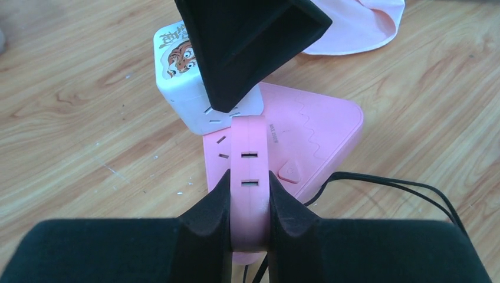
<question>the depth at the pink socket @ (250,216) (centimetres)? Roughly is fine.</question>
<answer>~10 centimetres</answer>
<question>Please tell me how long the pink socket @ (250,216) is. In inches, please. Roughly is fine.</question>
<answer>~2 inches</answer>
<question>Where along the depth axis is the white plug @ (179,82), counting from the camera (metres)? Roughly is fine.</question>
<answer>~0.14 metres</answer>
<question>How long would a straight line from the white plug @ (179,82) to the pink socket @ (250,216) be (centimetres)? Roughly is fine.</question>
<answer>~8 centimetres</answer>
